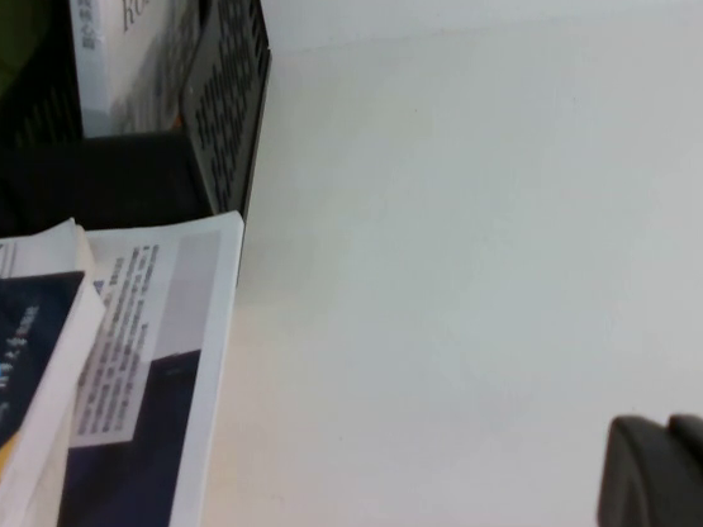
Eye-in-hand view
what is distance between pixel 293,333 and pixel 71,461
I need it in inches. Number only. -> 4.5
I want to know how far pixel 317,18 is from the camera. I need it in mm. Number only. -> 535
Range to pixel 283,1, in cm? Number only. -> 52.8
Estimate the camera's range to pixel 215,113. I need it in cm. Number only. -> 36.9
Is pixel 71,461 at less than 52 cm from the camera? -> Yes
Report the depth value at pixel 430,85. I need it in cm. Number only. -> 49.1
